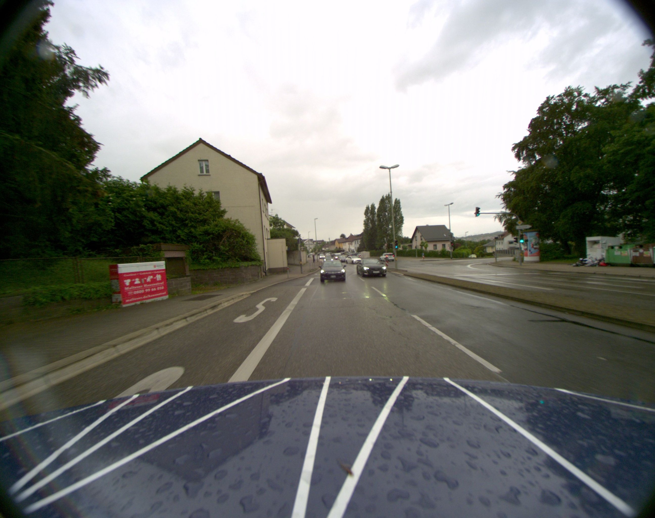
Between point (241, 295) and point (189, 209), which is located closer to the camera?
point (241, 295)

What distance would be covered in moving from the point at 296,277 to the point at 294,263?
20002 millimetres

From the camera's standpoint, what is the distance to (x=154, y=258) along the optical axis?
1215cm

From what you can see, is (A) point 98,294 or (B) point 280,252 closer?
(A) point 98,294

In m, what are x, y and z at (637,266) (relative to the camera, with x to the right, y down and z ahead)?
(20.31, 0.35, 15.14)

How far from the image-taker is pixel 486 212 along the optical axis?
2184 centimetres

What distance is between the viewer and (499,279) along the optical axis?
1383 cm

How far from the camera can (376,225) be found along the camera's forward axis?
67.6 m

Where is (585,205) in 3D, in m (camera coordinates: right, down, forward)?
(23.69, -5.18, 21.21)

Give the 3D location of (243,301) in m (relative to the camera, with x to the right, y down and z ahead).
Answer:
(-3.65, 1.73, 9.87)

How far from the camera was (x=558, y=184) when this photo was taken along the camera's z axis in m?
23.0

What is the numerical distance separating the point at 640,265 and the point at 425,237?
52.2 metres

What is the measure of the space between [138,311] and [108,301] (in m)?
1.45

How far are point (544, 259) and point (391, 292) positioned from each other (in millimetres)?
24078

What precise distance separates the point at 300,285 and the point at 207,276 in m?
6.22

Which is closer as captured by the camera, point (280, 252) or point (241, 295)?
point (241, 295)

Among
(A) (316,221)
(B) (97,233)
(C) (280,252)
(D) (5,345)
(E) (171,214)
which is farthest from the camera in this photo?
(A) (316,221)

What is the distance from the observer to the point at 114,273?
810 centimetres

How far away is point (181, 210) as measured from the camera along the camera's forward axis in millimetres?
15461

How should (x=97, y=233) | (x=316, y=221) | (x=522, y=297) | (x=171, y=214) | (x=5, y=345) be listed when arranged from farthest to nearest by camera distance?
(x=316, y=221) → (x=171, y=214) → (x=97, y=233) → (x=522, y=297) → (x=5, y=345)

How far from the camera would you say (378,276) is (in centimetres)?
1842

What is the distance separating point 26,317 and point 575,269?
28791 millimetres

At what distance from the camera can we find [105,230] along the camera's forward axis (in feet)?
30.0
